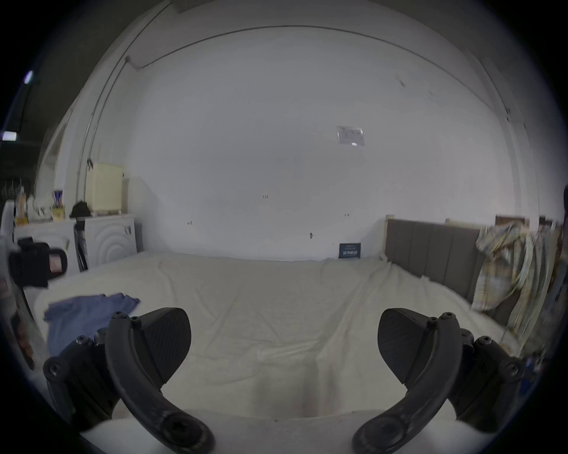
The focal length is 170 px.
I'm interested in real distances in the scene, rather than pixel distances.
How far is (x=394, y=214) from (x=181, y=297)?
4.980ft

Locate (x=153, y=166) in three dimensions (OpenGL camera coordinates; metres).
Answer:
(-1.261, 0.592, -1.247)

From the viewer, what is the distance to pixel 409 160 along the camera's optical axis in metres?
1.144

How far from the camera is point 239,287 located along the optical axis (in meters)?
0.715

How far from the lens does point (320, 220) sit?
1230 mm

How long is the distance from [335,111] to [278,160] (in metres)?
0.658

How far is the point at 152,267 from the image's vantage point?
803 millimetres

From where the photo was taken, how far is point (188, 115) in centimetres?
118.9

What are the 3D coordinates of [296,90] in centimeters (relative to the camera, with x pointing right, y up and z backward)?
(10.7, 117.8, -113.4)

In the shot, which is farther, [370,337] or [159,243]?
[159,243]

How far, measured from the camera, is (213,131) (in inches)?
47.26

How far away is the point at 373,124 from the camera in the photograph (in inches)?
44.68

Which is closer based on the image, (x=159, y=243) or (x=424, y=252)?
(x=424, y=252)

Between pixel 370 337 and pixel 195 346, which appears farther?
pixel 370 337

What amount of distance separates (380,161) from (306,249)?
3.096ft

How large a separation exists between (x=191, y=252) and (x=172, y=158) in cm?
87.2

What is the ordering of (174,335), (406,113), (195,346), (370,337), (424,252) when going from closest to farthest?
1. (174,335)
2. (195,346)
3. (370,337)
4. (424,252)
5. (406,113)

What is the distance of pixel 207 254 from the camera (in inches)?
50.32

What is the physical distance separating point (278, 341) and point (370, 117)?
1649 millimetres

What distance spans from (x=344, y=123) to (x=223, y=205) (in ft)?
3.881

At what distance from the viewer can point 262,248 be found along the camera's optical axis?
125.8cm

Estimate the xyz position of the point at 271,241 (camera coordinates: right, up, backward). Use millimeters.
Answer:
(-93, -104, -1252)

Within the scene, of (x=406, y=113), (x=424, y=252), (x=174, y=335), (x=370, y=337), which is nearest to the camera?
(x=174, y=335)
